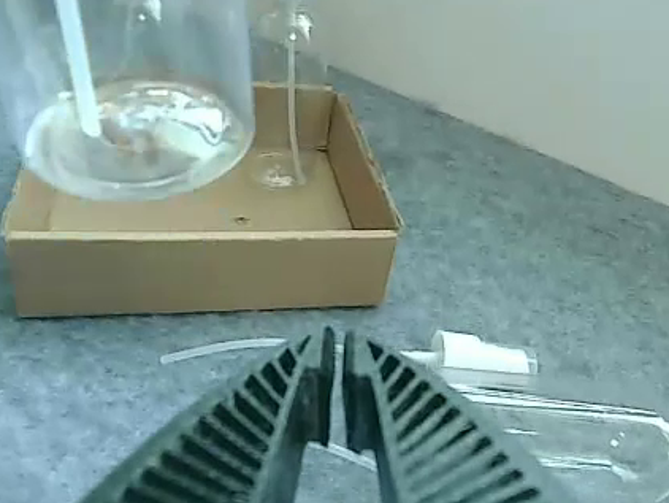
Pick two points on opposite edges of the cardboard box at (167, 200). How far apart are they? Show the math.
Real size ≈ 15.6 cm
Opposite edges: (9, 206), (387, 192)
Apparent size = √((387 − 9)² + (206 − 192)²) = 378 px
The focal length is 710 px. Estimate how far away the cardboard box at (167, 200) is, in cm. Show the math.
Distance from the camera = focal length × real size / apparent size = 710 × 15.6 / 378 = 29.3 cm
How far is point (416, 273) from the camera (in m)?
0.351
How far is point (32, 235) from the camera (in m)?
0.261
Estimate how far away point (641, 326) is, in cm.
34.7
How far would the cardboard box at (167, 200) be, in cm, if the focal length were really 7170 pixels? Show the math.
Distance from the camera = focal length × real size / apparent size = 7170 × 15.6 / 378 = 295.9 cm
